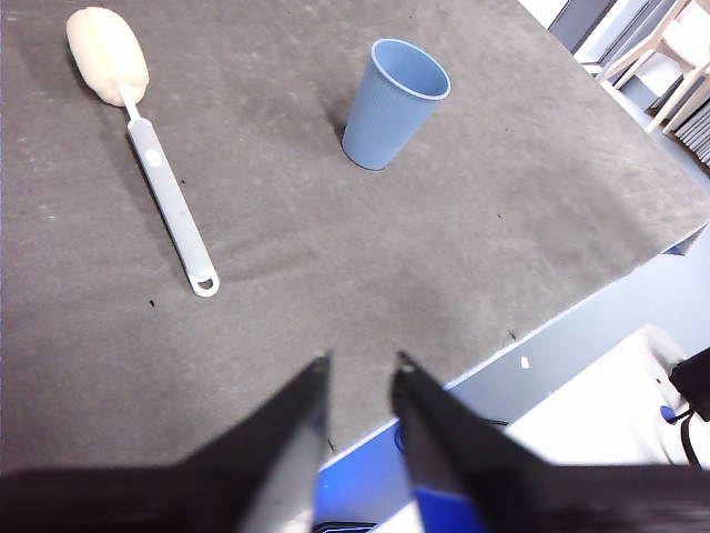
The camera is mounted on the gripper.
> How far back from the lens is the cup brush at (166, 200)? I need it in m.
Roughly 0.38 m from the viewpoint.
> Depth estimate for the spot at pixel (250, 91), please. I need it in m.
Estimated at 0.53 m.
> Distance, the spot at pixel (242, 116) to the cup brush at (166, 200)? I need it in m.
Looks like 0.15 m.
